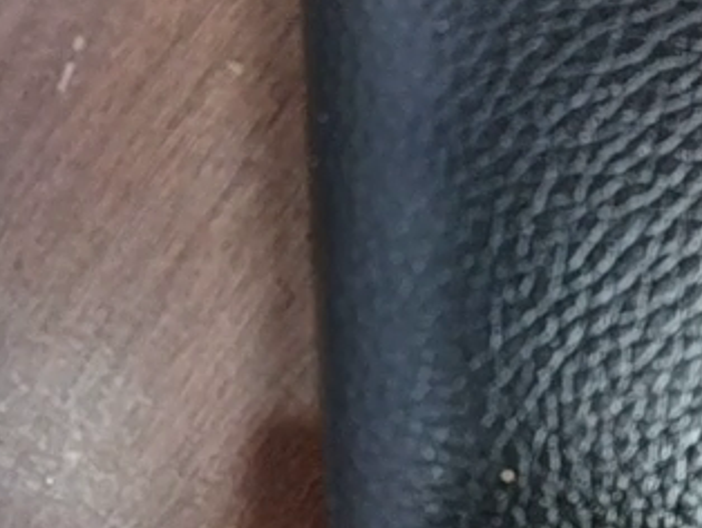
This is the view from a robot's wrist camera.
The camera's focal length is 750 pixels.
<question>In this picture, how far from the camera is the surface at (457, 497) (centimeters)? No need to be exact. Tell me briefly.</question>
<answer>Depth: 6 cm.</answer>
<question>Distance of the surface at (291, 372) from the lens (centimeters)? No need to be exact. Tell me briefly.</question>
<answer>I'd estimate 9 cm.</answer>
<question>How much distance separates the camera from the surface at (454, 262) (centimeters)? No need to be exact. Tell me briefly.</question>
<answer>I'd estimate 6 cm.</answer>
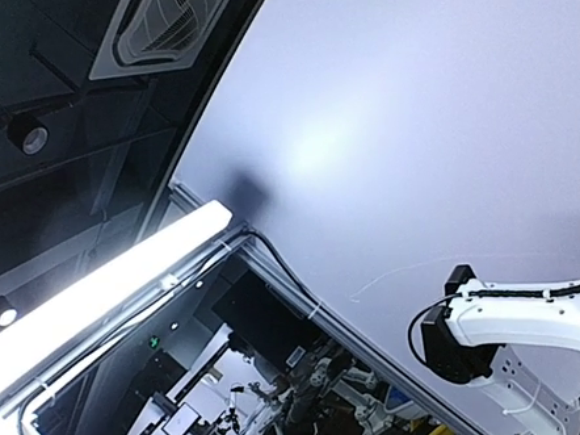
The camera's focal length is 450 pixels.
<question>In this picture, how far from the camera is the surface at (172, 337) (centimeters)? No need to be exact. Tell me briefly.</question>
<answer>Depth: 295 cm.</answer>
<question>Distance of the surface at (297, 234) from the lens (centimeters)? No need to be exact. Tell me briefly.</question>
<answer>I'd estimate 85 cm.</answer>
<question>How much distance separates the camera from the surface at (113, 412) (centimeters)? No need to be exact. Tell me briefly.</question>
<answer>I'd estimate 295 cm.</answer>
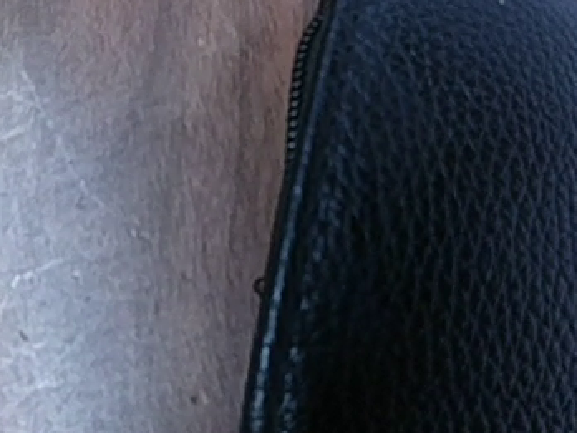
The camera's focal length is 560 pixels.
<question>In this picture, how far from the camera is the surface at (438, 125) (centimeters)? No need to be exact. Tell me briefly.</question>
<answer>Depth: 7 cm.</answer>
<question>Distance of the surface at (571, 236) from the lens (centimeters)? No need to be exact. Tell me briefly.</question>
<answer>I'd estimate 7 cm.</answer>
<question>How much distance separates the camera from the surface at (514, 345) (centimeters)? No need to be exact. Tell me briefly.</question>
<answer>I'd estimate 7 cm.</answer>
